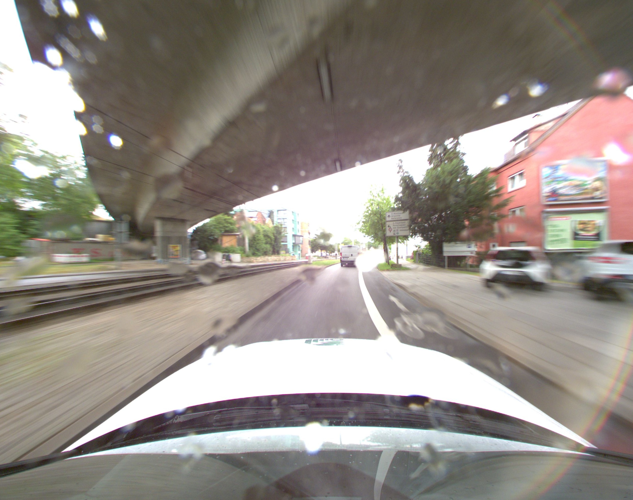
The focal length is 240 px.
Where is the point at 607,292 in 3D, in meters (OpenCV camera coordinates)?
(7.43, 1.12, 6.13)

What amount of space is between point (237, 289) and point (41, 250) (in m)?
38.9

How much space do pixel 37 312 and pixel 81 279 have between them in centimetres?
946

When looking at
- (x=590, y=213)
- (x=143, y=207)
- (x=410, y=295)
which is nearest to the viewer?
(x=410, y=295)

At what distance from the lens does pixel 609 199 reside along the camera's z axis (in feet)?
53.2

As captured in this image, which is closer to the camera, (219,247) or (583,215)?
(583,215)

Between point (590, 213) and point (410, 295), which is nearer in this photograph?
point (410, 295)

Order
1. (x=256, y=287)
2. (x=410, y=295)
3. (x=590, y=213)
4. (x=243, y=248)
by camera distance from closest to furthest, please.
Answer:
(x=410, y=295)
(x=256, y=287)
(x=590, y=213)
(x=243, y=248)

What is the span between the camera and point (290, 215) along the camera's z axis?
261ft

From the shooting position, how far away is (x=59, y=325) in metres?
4.85

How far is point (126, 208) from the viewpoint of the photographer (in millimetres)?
38283

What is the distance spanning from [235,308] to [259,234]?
46114 mm

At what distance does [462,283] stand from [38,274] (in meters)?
27.5

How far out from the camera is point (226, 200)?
21.6 metres

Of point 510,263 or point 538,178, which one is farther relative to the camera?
point 538,178

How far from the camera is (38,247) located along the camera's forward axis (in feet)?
99.8

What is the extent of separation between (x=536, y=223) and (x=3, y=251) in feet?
177

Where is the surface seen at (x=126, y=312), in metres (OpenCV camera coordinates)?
(-4.66, 1.52, 5.68)

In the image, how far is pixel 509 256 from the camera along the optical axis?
8015 millimetres

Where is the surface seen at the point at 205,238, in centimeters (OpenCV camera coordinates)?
(-2436, -207, 4979)

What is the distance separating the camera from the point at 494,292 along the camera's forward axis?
7.46m

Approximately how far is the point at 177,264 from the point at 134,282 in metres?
24.5

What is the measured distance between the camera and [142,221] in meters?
36.8
